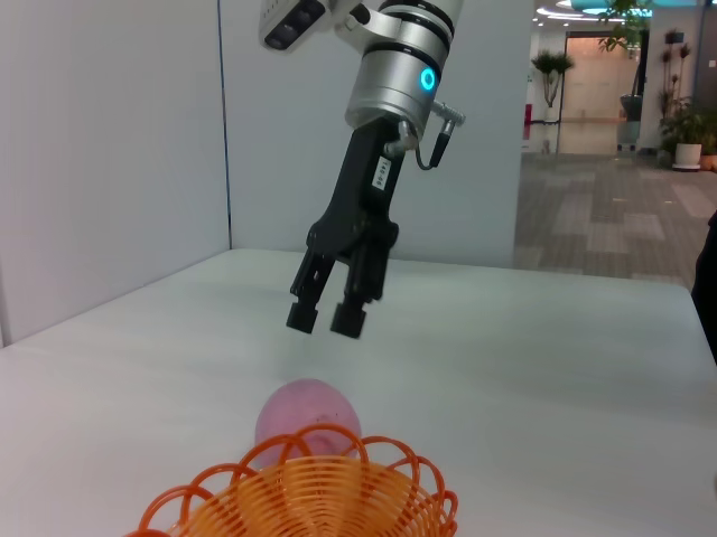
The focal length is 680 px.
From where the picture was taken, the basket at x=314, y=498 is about 13.3 inches away.
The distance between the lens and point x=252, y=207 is 35.3 inches.
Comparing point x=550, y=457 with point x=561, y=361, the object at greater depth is point x=561, y=361.
